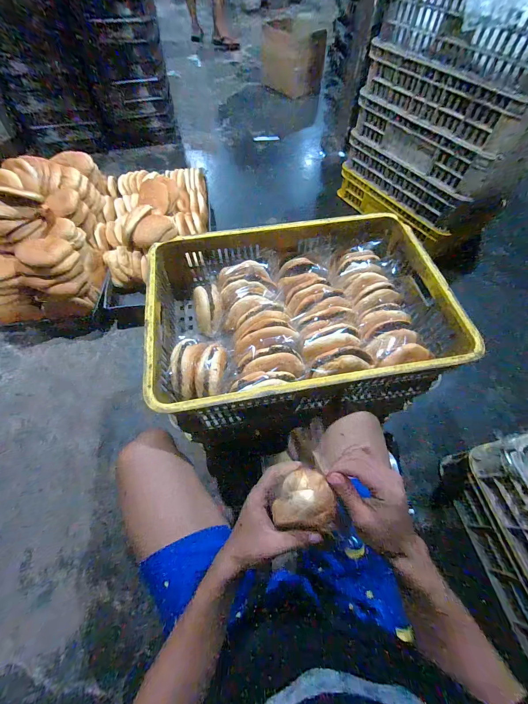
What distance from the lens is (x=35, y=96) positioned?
1.482m

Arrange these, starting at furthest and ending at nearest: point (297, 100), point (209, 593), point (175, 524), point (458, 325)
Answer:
point (297, 100) → point (458, 325) → point (175, 524) → point (209, 593)

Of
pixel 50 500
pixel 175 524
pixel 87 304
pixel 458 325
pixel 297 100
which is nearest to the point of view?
pixel 175 524

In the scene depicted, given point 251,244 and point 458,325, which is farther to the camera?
point 251,244

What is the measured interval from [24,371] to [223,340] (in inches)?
32.58

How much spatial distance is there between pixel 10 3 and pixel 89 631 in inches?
98.07

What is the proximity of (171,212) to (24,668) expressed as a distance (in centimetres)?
138.3

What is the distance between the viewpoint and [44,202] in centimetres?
94.7

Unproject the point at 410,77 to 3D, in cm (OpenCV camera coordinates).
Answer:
(49.5, -92.7, 91.6)

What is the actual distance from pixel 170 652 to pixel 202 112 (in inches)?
115.55

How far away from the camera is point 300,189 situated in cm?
193.1

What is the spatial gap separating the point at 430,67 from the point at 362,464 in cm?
124.0

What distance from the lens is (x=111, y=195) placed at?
124.0cm

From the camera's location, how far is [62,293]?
3.031 ft

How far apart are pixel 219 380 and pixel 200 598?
1.058 ft

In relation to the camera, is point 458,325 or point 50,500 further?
point 50,500

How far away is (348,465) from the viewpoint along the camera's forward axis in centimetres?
27.7

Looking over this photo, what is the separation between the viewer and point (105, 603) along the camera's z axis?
2.106ft

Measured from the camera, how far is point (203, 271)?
70.8cm

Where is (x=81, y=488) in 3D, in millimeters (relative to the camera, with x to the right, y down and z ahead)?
(-516, 385, 763)

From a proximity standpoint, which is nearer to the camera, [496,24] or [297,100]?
[496,24]

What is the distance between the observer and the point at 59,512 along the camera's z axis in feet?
2.406

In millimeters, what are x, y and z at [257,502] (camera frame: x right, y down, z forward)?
(-8, 172, 309)
